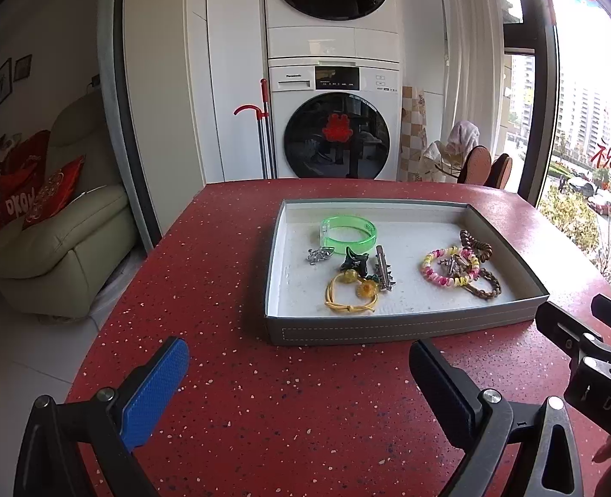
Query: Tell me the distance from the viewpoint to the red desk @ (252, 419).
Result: ~15.4cm.
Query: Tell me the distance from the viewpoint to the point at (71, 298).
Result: ~68.3cm.
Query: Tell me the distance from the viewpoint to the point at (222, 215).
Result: ~41.6cm.
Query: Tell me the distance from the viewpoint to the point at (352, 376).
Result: ~18.3cm.
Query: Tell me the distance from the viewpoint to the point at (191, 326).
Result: ~22.7cm.
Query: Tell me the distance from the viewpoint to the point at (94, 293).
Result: ~78.4cm.
